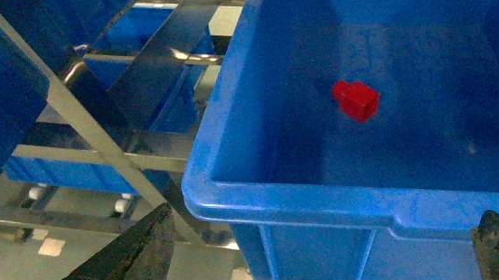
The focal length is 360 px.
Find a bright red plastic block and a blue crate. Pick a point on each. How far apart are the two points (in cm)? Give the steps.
Bright red plastic block: at (359, 100), depth ≈ 44.8 cm
Blue crate: at (467, 67), depth ≈ 53.8 cm
Difference in the image plane ≈ 18.9 cm
Depth difference = 53.8 - 44.8 = 9.0 cm
Total distance = √(difference in the image plane² + depth difference²) = √(18.9² + 9.0²) = 20.9 cm
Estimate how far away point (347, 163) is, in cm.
42.7
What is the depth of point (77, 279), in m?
0.068
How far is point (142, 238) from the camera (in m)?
0.080
